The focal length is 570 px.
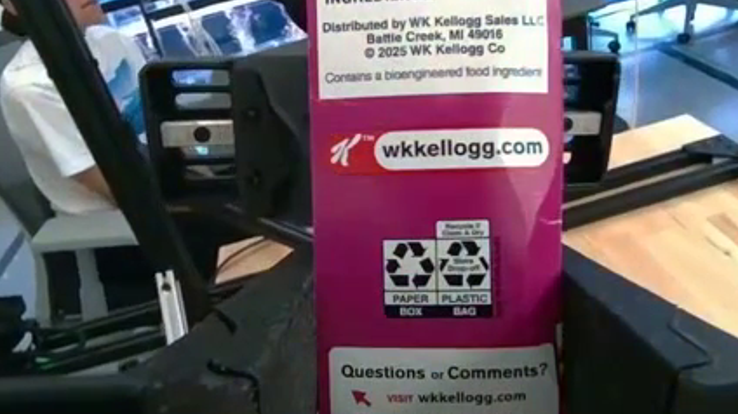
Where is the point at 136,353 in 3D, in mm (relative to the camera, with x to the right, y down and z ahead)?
(-297, 187, 741)

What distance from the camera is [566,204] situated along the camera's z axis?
762mm

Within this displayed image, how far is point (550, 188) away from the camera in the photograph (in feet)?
0.293

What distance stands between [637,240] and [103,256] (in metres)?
1.102

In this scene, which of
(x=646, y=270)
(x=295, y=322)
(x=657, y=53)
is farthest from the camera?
(x=657, y=53)

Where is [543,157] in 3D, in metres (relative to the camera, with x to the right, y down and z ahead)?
(0.028, -0.008, 0.089)

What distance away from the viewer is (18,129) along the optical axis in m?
1.170

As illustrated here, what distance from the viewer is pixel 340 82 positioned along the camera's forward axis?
0.090m

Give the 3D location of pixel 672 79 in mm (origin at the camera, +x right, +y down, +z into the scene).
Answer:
(1663, -701, 2985)

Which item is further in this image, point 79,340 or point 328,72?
point 79,340

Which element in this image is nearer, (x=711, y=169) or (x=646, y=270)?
(x=646, y=270)

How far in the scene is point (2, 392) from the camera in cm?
3.8

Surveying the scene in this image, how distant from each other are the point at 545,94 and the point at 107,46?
4.419 ft

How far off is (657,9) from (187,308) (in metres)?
3.729

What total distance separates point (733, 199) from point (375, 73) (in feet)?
2.526

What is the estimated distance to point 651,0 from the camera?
3.462 m

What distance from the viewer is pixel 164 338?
719 millimetres

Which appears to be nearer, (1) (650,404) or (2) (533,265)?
(1) (650,404)

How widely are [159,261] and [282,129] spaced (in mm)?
531

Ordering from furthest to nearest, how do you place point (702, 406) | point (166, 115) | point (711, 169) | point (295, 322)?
point (711, 169), point (166, 115), point (295, 322), point (702, 406)

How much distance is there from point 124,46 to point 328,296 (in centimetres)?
139.1

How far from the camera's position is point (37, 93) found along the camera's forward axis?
1.115 metres

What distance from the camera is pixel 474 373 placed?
9.1cm
